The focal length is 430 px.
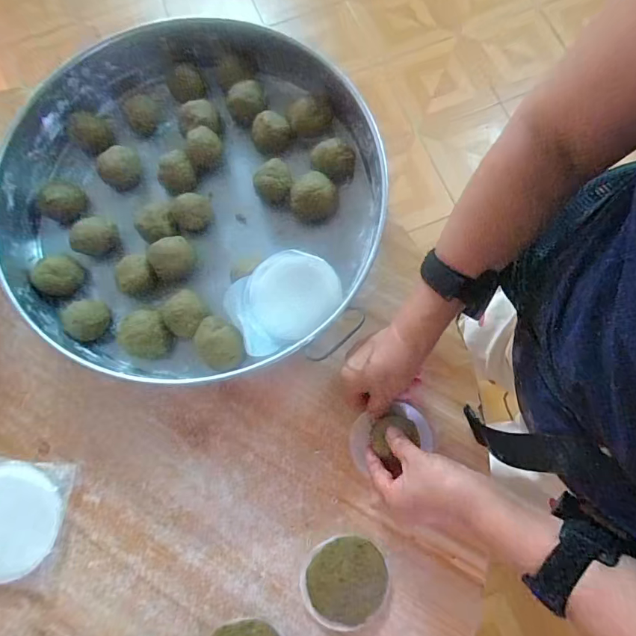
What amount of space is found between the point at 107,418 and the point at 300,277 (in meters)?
0.27

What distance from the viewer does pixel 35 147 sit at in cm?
52.7

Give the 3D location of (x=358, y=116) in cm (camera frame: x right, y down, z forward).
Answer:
(4.9, -24.2, 50.9)

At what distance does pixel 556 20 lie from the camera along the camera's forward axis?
1548 millimetres

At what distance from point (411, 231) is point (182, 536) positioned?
1.14 metres

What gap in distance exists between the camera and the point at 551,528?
0.32m

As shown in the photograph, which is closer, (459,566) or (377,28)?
(459,566)

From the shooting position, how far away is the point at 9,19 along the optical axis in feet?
5.14

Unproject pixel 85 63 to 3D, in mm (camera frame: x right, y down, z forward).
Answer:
(-278, -307, 519)

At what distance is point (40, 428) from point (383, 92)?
150.7 cm

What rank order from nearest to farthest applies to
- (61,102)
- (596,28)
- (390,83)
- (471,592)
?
1. (596,28)
2. (471,592)
3. (61,102)
4. (390,83)

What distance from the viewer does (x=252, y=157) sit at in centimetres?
54.7

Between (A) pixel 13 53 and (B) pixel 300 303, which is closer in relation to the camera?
(B) pixel 300 303

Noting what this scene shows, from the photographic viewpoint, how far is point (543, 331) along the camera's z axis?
32.4 centimetres

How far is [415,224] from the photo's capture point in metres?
1.37

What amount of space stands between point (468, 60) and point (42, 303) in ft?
5.39

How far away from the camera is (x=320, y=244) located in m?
0.53

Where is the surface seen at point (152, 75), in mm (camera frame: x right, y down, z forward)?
(-218, -319, 566)

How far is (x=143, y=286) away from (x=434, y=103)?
1.40 metres

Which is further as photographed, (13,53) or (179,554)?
(13,53)

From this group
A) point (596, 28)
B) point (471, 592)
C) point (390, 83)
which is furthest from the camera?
point (390, 83)

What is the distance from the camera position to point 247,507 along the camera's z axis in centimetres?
46.9

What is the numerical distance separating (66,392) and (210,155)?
0.32 m
